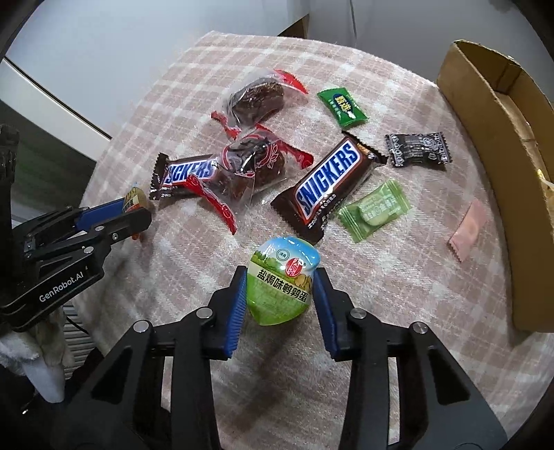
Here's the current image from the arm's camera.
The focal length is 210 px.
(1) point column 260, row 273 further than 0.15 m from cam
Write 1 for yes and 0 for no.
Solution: 0
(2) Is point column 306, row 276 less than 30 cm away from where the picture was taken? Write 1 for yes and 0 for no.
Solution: 1
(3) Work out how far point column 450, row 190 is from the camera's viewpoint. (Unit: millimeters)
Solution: 120 mm.
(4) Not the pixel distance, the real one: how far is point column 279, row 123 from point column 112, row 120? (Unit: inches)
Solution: 10.1 in.
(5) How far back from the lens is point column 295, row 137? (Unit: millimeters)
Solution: 156 mm.
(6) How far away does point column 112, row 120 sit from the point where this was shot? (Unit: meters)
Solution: 0.215 m.
